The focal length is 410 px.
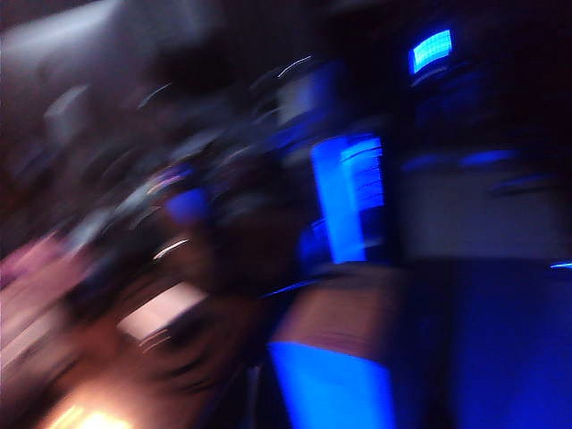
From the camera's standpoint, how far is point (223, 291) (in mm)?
653

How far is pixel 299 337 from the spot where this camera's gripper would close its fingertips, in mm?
404

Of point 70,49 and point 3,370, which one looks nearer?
point 3,370

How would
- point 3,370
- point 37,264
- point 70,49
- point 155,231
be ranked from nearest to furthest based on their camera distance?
1. point 3,370
2. point 37,264
3. point 155,231
4. point 70,49

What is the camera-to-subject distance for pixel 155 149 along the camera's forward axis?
4.205 feet

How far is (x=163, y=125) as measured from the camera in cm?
126.0

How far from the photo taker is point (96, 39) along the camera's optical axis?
1190 mm

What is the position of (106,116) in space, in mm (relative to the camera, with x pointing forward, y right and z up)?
(1275, -575, 302)

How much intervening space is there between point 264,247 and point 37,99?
0.993 meters

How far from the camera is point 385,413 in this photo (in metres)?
0.448

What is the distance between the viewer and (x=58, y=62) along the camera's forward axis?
4.056ft

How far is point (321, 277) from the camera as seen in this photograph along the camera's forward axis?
0.587 metres

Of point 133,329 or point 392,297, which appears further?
point 133,329

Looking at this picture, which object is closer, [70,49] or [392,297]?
[392,297]

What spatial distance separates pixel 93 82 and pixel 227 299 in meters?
0.952

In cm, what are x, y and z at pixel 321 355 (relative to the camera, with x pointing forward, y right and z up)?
(46.1, 3.4, -16.1)

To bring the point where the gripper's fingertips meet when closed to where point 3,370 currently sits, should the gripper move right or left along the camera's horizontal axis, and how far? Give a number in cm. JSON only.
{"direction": "left", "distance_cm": 33.9}

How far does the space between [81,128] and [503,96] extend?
52.50 inches

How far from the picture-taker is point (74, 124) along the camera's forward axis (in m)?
1.284

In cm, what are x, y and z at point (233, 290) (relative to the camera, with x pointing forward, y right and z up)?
(65.0, -9.2, -12.4)

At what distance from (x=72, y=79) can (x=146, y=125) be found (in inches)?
10.16

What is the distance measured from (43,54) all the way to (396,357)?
1328mm

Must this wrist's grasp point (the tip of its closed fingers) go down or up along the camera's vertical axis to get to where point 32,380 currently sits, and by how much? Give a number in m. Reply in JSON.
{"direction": "down", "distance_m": 0.169}

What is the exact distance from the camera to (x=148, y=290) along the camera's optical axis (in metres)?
0.709

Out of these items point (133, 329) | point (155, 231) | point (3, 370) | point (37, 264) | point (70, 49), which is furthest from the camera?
point (70, 49)

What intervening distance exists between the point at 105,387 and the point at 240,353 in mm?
176

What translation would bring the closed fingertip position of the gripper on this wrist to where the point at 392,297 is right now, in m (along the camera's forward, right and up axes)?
(0.422, 0.138, -0.070)
